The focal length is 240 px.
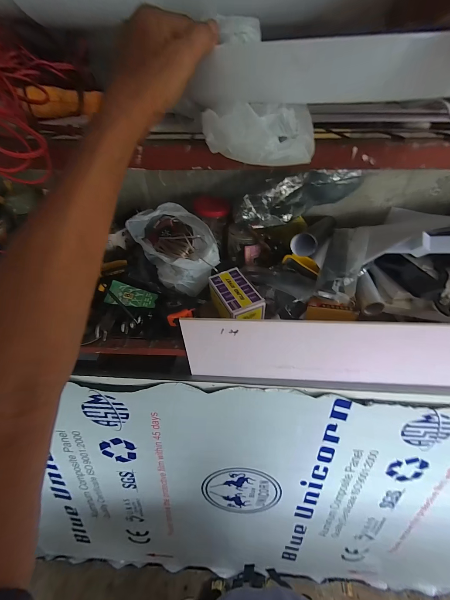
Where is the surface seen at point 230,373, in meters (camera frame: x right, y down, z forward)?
(0.012, 0.175, 0.578)

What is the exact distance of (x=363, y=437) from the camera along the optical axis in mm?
911

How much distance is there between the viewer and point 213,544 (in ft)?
3.344

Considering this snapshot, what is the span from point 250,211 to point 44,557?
150.1 cm

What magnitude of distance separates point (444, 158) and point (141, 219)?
0.615 meters

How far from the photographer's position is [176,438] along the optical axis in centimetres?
107.2

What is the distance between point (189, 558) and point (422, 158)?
1.476m

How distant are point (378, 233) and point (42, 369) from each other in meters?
0.769

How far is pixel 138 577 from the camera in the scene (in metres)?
1.011

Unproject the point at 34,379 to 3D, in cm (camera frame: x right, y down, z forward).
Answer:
(-13.5, 5.6, 17.3)

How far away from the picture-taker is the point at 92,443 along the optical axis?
2.350ft

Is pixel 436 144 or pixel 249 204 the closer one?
pixel 436 144

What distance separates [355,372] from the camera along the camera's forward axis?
55.8cm

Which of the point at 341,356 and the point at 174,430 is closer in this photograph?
the point at 341,356

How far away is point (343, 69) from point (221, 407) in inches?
46.04

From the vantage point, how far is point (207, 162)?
27.7 cm

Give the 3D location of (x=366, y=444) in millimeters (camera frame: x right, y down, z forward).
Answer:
(524, 534, 905)

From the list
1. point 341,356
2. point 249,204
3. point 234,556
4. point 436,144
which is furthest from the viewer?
point 234,556

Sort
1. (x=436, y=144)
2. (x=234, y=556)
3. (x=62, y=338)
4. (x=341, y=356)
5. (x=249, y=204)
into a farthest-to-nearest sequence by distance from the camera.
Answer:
1. (x=234, y=556)
2. (x=249, y=204)
3. (x=341, y=356)
4. (x=436, y=144)
5. (x=62, y=338)

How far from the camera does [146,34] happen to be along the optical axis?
0.207 meters

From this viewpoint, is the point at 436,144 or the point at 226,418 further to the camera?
the point at 226,418

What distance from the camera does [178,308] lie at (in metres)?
0.563

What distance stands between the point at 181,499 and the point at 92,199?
124.3cm
